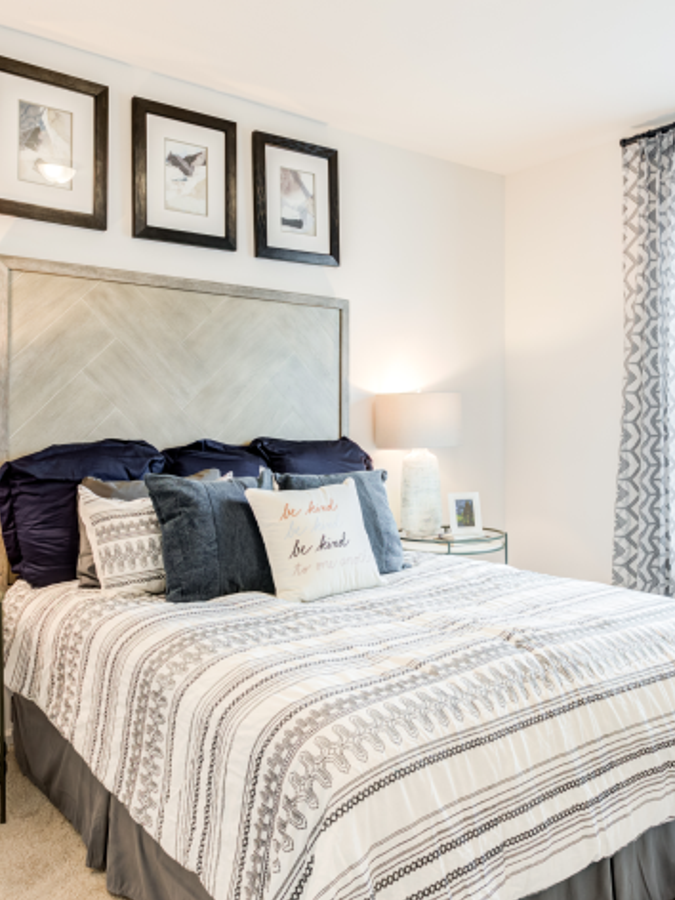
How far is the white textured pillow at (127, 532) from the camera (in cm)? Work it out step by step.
Edges: (121, 499), (121, 594)
Physical span ≈ 30.8 cm
Apparent span = 594 - 499 = 95 px
Focal length ≈ 780 px
Depth = focal length * physical span / apparent span = 780 * 30.8 / 95 = 252.9 cm
